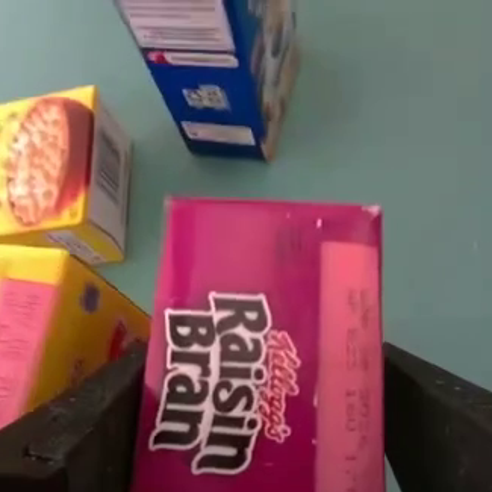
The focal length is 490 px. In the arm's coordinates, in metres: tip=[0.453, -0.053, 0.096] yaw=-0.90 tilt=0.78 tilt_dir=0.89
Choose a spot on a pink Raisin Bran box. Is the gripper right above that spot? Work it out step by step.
Pink Raisin Bran box: pixel (261, 451)
Where the gripper would land: (264, 362)
Error right in the image: about 0.002 m
Error up in the image: about -0.020 m
Image right, in the arm's axes = (cos(yaw), sin(yaw)) = (cos(-0.90), sin(-0.90)) = (0.622, -0.783)
Image up, in the arm's axes = (-sin(yaw), cos(yaw)) = (0.783, 0.622)
Move = error right * image right + error up * image up = 0.002 * (0.622, -0.783) + (-0.020) * (0.783, 0.622) = (-0.014, -0.014) m
New position = tip + move = (0.453, -0.053) + (-0.014, -0.014) = (0.439, -0.067) m
Distance to move = sqrt((-0.014)^2 + (-0.014)^2) = 0.01980 m
Lined up (within 0.02 m)? 0.01980 < 0.02, so yes
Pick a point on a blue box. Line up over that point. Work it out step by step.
Blue box: pixel (217, 44)
Where the gripper would land: (264, 362)
Error right in the image: about -0.015 m
Error up in the image: about 0.120 m
Image right, in the arm's axes = (cos(yaw), sin(yaw)) = (cos(-0.90), sin(-0.90)) = (0.622, -0.783)
Image up, in the arm's axes = (-sin(yaw), cos(yaw)) = (0.783, 0.622)
Move = error right * image right + error up * image up = -0.015 * (0.622, -0.783) + 0.120 * (0.783, 0.622) = (0.085, 0.086) m
New position = tip + move = (0.453, -0.053) + (0.085, 0.086) = (0.538, 0.033) m
Distance to move = sqrt(0.085^2 + 0.086^2) = 0.121 m
Already lined up (within 0.02 m)? 0.121 >= 0.02, so no
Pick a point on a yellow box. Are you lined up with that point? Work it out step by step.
Yellow box: pixel (5, 173)
Where the gripper would land: (264, 362)
Error right in the image: about -0.118 m
Error up in the image: about 0.104 m
Image right, in the arm's axes = (cos(yaw), sin(yaw)) = (cos(-0.90), sin(-0.90)) = (0.622, -0.783)
Image up, in the arm's axes = (-sin(yaw), cos(yaw)) = (0.783, 0.622)
Move = error right * image right + error up * image up = -0.118 * (0.622, -0.783) + 0.104 * (0.783, 0.622) = (0.008, 0.157) m
New position = tip + move = (0.453, -0.053) + (0.008, 0.157) = (0.461, 0.104) m
Distance to move = sqrt(0.008^2 + 0.157^2) = 0.157 m
Lined up (within 0.02 m)? 0.157 >= 0.02, so no
